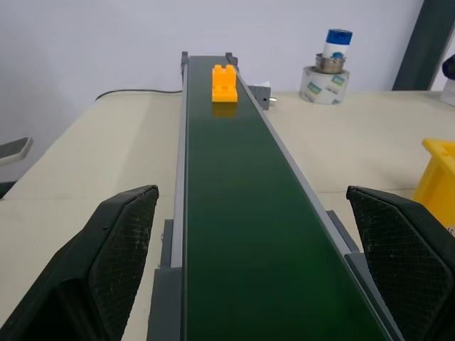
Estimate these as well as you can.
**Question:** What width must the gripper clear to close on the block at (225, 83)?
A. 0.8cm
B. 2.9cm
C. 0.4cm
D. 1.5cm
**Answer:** B

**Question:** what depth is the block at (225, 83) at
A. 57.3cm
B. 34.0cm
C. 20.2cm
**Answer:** B

